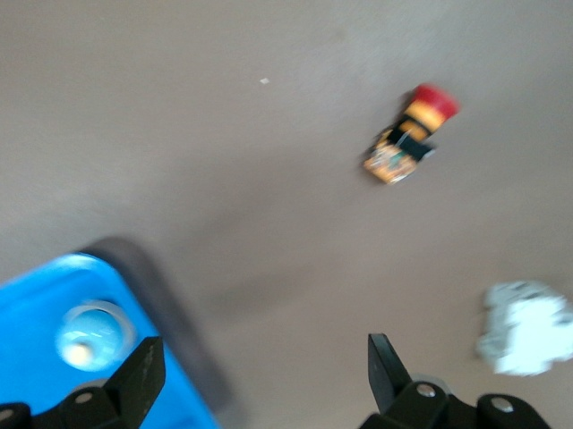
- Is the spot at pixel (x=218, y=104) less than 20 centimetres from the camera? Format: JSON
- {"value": false}
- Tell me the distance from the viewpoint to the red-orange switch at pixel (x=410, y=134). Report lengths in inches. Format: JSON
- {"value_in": 10.6}
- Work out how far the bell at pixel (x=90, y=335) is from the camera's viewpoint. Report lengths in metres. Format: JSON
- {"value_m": 0.307}
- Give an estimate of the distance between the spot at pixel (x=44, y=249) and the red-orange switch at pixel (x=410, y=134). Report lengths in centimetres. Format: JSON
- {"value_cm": 34.3}
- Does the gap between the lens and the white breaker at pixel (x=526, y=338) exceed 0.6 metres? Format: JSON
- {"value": false}
